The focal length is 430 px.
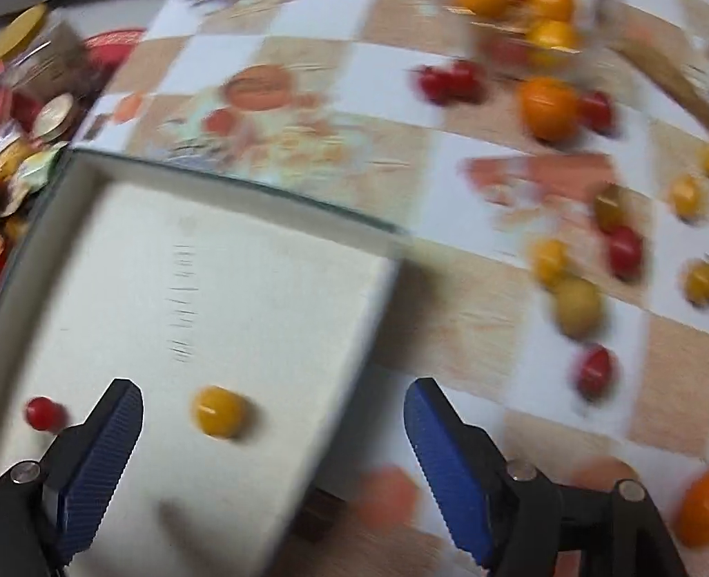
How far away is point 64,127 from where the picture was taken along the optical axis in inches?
17.69

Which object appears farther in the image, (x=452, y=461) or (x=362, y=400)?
(x=362, y=400)

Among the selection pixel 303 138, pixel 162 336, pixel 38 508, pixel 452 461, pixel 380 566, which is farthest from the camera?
pixel 303 138

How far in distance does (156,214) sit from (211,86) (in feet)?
0.330

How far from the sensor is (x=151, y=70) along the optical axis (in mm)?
268

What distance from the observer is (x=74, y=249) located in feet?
0.742

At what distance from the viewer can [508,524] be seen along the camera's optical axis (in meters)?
0.070

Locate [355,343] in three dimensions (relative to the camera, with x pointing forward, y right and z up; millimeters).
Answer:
(191, 1, -25)

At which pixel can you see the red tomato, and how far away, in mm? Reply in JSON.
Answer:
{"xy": [45, 412], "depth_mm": 179}

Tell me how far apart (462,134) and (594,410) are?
15.5 centimetres

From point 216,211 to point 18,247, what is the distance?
0.423 feet

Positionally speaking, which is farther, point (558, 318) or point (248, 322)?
point (248, 322)

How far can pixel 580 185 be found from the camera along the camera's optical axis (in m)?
0.201

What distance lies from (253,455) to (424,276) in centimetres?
11.4

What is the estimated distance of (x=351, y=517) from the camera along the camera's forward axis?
171 mm

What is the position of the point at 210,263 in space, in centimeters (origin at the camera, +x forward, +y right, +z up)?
(21.0, -7.4, 1.3)

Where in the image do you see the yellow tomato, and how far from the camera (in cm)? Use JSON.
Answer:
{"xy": [218, 410], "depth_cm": 16.9}

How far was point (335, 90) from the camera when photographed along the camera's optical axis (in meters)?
0.235

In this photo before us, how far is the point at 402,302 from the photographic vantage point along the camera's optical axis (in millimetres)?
196
